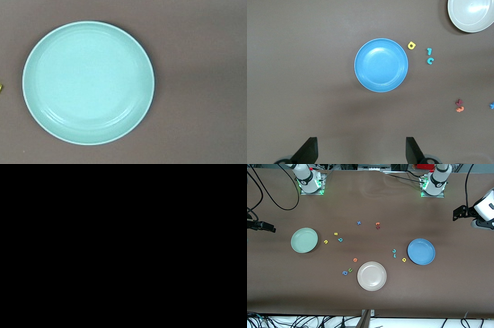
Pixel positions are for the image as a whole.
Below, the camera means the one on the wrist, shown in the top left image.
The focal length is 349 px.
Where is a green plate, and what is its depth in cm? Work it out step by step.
Position in the image: (89, 82)
Endpoints: (42, 37), (134, 128)
Apparent size = √((134 − 42)² + (128 − 37)²) = 129 px
True size ≈ 19.9 cm
Distance = focal length × true size / apparent size = 349 × 19.9 / 129 = 53.8 cm
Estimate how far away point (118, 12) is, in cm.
51.4
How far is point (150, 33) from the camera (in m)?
0.521
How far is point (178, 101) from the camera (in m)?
0.549
